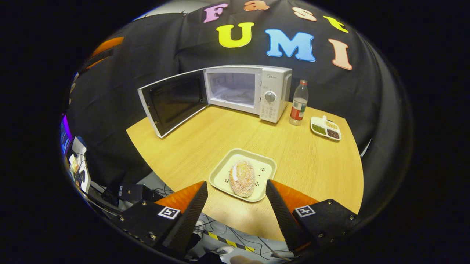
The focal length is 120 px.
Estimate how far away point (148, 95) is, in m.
0.290
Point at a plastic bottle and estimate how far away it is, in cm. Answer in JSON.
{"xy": [299, 104], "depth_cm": 40.2}
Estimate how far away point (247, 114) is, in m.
0.554
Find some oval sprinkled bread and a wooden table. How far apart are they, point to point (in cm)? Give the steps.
Oval sprinkled bread: pixel (242, 178), depth ≈ 23.3 cm
Wooden table: pixel (301, 157), depth ≈ 31.8 cm
Offset in the image plane ≈ 18.9 cm
Depth offset = 31.8 − 23.3 = 8.5 cm
Total distance = √(offset in the image plane² + depth offset²) = √(18.9² + 8.5²) = 20.7 cm
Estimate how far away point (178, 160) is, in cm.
32.2
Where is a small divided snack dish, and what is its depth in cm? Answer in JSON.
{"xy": [326, 128], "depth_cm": 40.7}
